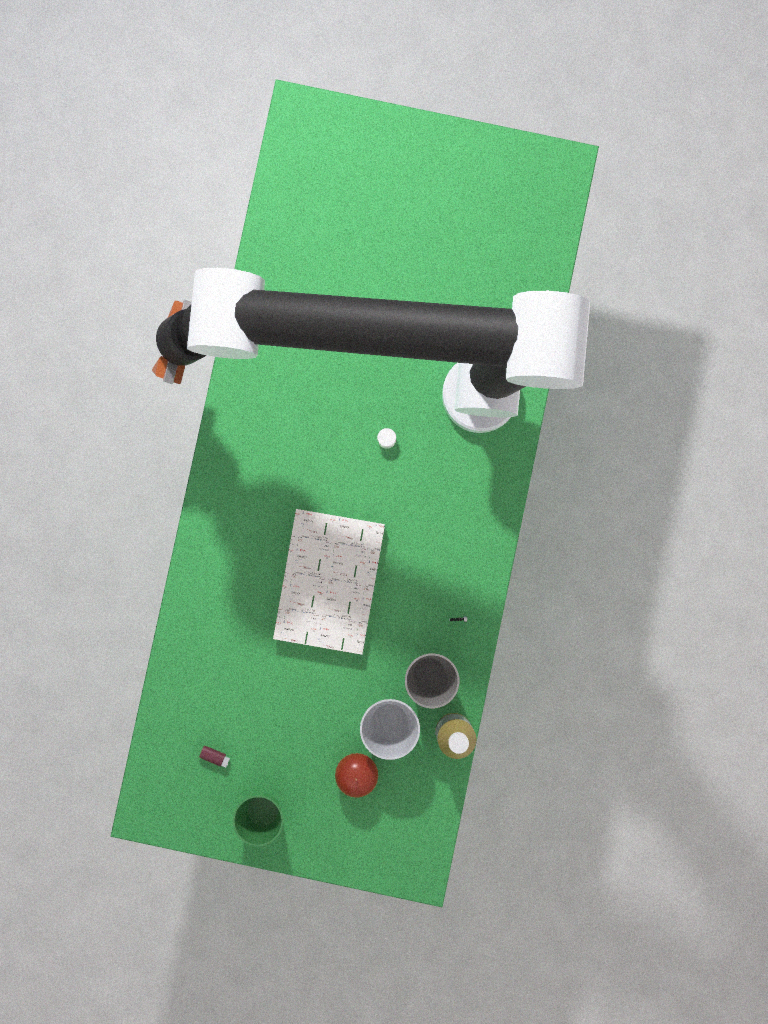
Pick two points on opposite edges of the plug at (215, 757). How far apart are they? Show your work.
Physical size ≈ 4.6 cm
Edges: (201, 751), (228, 762)
Apparent size = √((228 - 201)² + (762 - 751)²) = 29 px
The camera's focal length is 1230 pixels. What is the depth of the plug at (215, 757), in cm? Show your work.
Distance from the camera = focal length × physical size / apparent size = 1230 × 4.6 / 29 = 195.1 cm
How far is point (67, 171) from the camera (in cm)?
267.1
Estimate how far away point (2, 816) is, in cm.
260.8
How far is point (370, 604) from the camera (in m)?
1.948
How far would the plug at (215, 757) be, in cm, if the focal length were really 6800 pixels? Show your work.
Distance from the camera = focal length × physical size / apparent size = 6800 × 4.6 / 29 = 1078.6 cm
